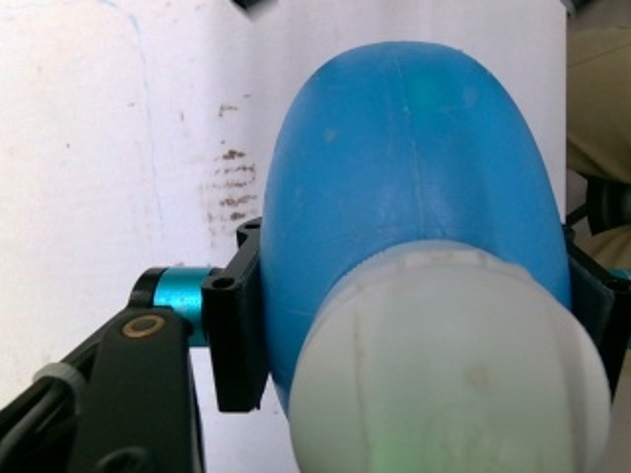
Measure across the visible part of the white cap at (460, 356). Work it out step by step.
True size ≈ 4.1 cm
Edge pixels: (300, 356), (596, 356)
Size in pixels = 596 - 300 = 296 px
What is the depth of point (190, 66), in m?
0.310
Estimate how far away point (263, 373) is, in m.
0.091
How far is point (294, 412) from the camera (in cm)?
5.9
